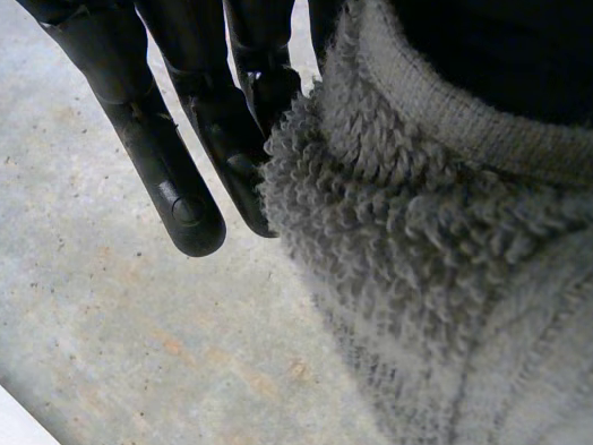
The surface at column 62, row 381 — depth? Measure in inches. 28.7 inches
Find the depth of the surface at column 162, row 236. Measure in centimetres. 77.6 centimetres
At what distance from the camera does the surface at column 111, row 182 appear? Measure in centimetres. 81.6 centimetres
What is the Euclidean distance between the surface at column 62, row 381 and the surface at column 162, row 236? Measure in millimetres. 282 millimetres
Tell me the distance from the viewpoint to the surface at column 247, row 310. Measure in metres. 0.729 metres
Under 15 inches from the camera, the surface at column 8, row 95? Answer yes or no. no
